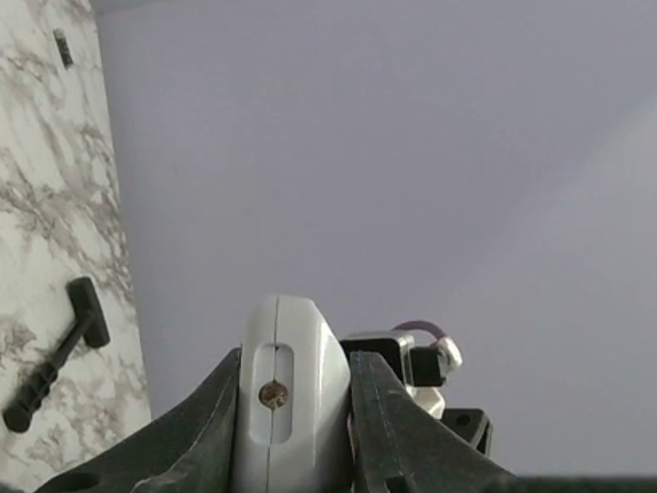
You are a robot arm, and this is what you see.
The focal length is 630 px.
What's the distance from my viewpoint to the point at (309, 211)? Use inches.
About 34.9 in.

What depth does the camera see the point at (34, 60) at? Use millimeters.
About 652 mm.

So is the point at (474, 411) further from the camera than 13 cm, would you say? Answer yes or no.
Yes.

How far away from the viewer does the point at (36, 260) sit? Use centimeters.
About 56.0 cm.

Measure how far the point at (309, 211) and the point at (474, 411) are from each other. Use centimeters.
About 61.3 cm.

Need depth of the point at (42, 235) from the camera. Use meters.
About 0.584 m.

